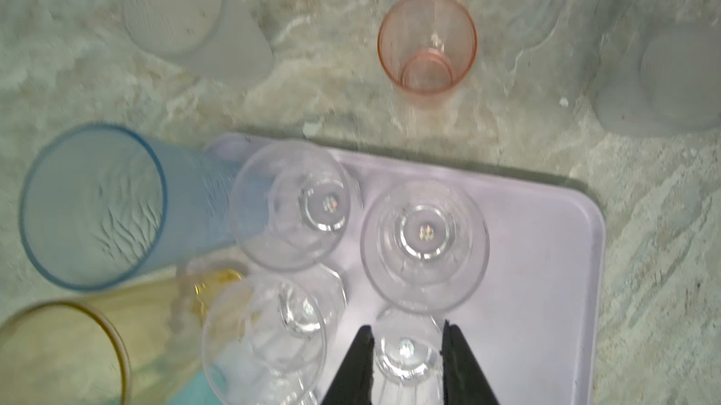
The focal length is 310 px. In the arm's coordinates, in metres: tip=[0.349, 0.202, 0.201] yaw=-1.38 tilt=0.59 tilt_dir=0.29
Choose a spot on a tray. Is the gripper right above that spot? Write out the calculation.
Tray: at (548, 275)
Going straight down, the gripper lands at: (415, 251)
Error right in the picture ≈ 0.118 m
Error up in the picture ≈ -0.020 m
Picture right, in the arm's axes = (cos(yaw), sin(yaw)) = (cos(-1.38), sin(-1.38)) = (0.190, -0.982)
Picture up, in the arm's axes = (-sin(yaw), cos(yaw)) = (0.982, 0.190)
Move = error right · picture right + error up · picture up = 0.118 · (0.190, -0.982) + (-0.020) · (0.982, 0.190) = (0.003, -0.120) m
Goal = tip + move = (0.349, 0.202) + (0.003, -0.120) = (0.352, 0.082) m
Distance to move = √(0.003² + (-0.120)²) = 0.120 m
Lined up (within 0.02 m)? 0.120 ≥ 0.02, so no
